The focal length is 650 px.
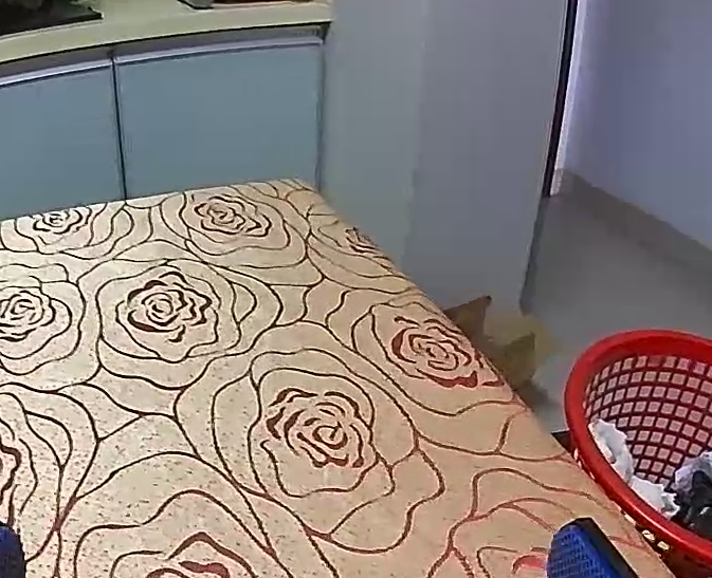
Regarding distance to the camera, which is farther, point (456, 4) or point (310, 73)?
point (310, 73)

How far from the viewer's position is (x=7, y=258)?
0.450 metres

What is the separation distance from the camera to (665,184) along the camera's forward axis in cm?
212.6

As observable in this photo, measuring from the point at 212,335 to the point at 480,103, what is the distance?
0.791 meters

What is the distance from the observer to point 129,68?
0.968 meters

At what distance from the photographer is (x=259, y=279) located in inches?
17.19

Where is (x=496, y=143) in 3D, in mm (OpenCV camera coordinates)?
(245, -253, 1092)

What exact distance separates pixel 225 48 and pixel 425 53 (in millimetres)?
342

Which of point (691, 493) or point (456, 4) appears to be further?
point (456, 4)

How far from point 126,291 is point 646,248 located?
212.5 cm

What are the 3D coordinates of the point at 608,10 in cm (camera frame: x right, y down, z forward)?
(94.1, -102.8, 211.3)

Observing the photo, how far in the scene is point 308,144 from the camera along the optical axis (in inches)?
47.77

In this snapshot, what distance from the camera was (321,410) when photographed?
32.8 cm

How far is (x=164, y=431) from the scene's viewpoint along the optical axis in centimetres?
30.5

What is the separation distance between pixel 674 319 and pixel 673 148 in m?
0.668

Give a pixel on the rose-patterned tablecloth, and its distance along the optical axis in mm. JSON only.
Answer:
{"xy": [72, 408], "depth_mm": 313}

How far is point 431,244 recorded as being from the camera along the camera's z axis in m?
1.129

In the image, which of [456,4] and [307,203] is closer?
[307,203]
